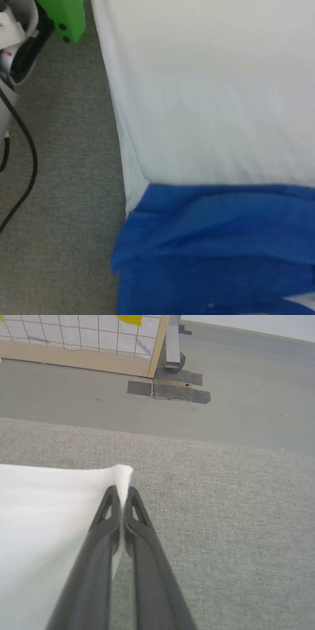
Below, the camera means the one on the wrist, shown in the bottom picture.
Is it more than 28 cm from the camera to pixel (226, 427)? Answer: Yes.
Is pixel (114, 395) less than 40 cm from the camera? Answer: No.
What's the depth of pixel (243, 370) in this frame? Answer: 76.3 cm.
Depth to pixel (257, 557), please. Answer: 15.1 cm.
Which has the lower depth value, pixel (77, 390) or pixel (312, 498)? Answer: Pixel (312, 498).
